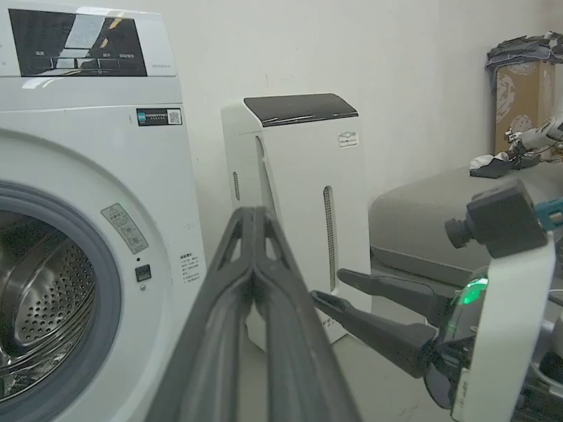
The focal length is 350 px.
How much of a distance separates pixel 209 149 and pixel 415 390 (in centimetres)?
88.0

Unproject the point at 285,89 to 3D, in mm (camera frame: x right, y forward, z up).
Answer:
(12, 1243, 447)

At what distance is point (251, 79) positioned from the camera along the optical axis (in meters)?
1.151

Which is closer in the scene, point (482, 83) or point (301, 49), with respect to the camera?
point (301, 49)

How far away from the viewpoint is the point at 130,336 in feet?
1.645

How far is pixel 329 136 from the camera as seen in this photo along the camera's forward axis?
2.995 ft

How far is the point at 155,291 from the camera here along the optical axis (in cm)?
51.7

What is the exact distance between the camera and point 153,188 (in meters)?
0.476

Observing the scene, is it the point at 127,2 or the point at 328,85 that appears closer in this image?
the point at 127,2

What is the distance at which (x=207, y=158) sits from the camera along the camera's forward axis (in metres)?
1.092

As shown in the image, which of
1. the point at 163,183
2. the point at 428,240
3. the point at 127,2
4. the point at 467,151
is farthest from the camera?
the point at 467,151

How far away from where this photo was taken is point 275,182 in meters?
0.823

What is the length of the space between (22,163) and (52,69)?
0.121m

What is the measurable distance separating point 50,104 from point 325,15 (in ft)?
3.912

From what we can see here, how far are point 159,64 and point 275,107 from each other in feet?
1.408

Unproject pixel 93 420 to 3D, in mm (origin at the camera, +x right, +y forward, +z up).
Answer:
(-270, 480, -302)

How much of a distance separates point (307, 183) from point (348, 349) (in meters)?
0.522

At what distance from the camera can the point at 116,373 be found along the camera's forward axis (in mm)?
495

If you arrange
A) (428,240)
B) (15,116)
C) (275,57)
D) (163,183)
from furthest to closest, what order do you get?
(428,240), (275,57), (163,183), (15,116)

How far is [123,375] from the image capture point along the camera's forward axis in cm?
50.1

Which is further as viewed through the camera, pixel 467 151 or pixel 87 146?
pixel 467 151

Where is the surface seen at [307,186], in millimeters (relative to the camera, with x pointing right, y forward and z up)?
(63, 887, 65)

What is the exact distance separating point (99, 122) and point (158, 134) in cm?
7.9
